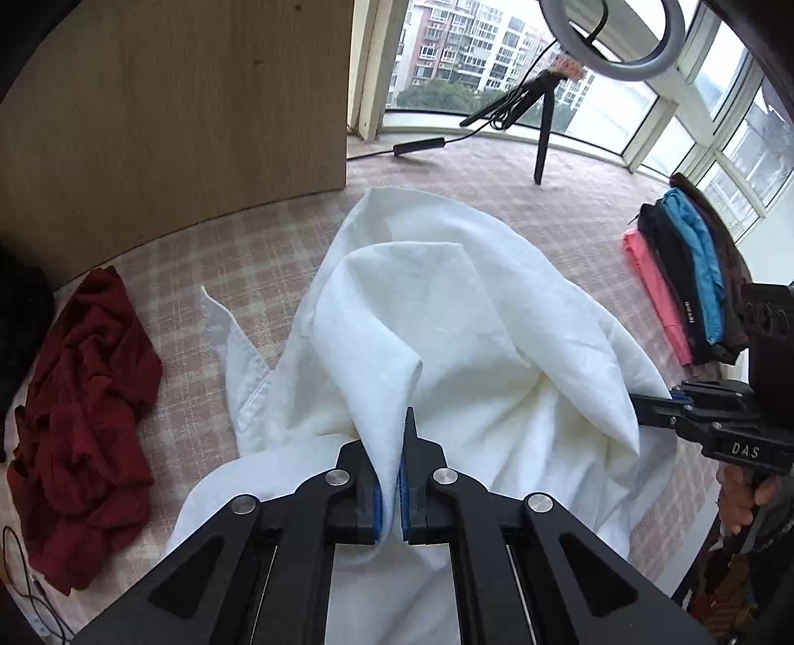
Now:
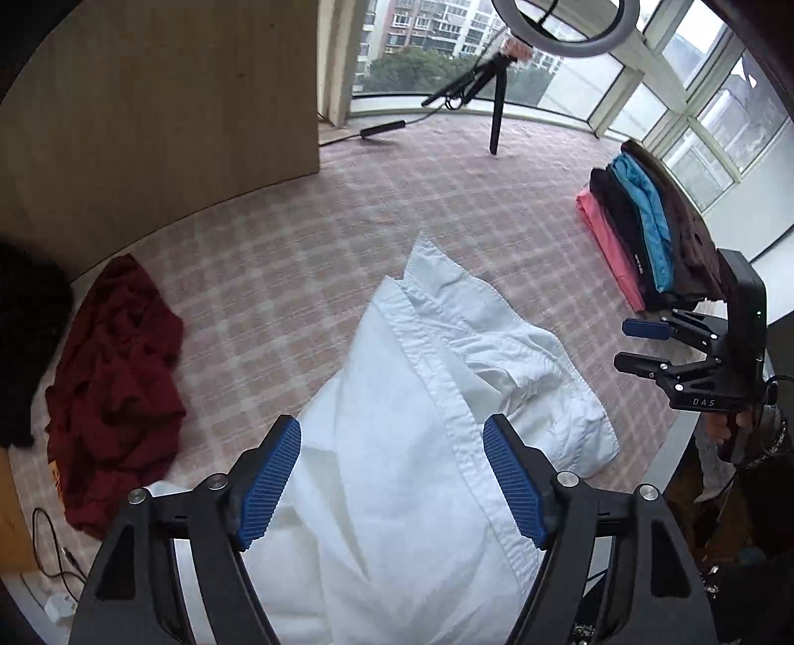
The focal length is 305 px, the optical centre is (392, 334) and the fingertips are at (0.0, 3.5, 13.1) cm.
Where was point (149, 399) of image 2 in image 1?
[108, 459]
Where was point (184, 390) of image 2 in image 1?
[157, 449]
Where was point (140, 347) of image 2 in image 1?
[106, 387]
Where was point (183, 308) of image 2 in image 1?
[165, 343]
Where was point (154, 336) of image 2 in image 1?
[124, 376]
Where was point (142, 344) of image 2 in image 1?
[108, 383]
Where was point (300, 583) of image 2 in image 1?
out of view
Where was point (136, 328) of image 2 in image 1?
[104, 363]
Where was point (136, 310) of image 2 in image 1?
[108, 339]
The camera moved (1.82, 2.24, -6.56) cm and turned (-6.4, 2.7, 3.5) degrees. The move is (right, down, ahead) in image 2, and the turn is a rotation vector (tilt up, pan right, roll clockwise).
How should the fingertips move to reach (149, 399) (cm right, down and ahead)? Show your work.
In image 1: (108, 459)
Lens distortion: too large to triangulate
Depth ≈ 17.8 cm
Right of the camera ≈ -19.0 cm
Down from the camera ≈ 5.1 cm
From the fingertips = (right, down, depth) - fingertips = (-19.0, 5.1, 17.8) - (0.0, 3.5, 13.1) = (-19.0, 1.6, 4.7) cm
Between the fingers? no
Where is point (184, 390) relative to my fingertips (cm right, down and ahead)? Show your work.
In image 1: (157, 449)
Lens distortion: too large to triangulate
Depth ≈ 23.0 cm
Right of the camera ≈ -19.2 cm
Down from the camera ≈ 5.2 cm
From the fingertips = (right, down, depth) - fingertips = (-19.2, 5.2, 23.0) - (0.0, 3.5, 13.1) = (-19.2, 1.7, 9.9) cm
Between the fingers? no
